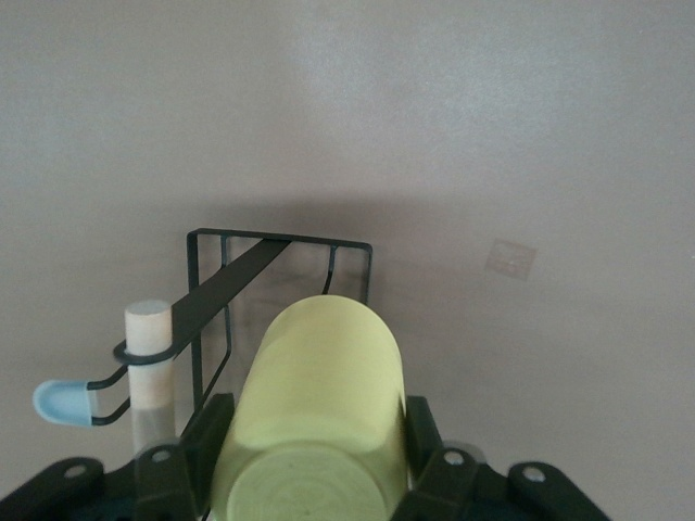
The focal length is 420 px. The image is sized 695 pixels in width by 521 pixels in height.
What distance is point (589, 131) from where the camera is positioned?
0.258m

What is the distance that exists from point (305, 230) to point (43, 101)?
20.4 cm

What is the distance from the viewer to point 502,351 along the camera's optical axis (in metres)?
0.302

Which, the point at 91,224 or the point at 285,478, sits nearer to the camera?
the point at 285,478

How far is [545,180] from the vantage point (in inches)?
10.58

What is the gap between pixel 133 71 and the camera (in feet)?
0.913

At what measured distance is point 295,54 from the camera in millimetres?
265

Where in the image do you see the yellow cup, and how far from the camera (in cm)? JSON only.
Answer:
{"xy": [316, 407], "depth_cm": 11.5}

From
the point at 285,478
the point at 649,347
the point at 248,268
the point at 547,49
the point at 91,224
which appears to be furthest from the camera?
the point at 91,224

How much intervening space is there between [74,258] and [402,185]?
254 mm

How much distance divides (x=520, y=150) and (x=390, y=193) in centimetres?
8.7

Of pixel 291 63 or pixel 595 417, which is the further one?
pixel 595 417

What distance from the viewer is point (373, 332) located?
17.4 cm

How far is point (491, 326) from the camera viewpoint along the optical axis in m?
0.298

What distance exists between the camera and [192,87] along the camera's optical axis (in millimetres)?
277

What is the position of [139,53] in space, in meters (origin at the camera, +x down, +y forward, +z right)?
(-0.138, 0.275, -0.139)

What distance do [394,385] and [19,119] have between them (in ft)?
1.064

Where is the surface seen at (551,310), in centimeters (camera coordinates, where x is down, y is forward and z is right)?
(3.4, 29.0, 13.9)
